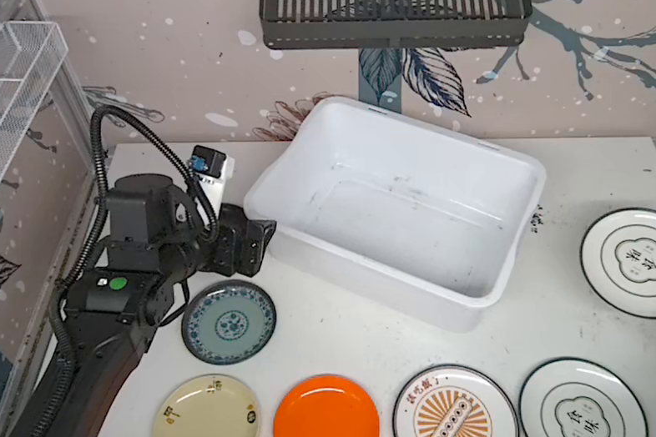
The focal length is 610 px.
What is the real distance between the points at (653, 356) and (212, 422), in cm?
68.5
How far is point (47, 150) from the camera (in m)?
1.118
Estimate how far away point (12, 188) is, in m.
1.011
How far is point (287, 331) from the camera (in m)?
0.972
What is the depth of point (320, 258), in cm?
90.8
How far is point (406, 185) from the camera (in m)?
1.164
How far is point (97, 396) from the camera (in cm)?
49.2
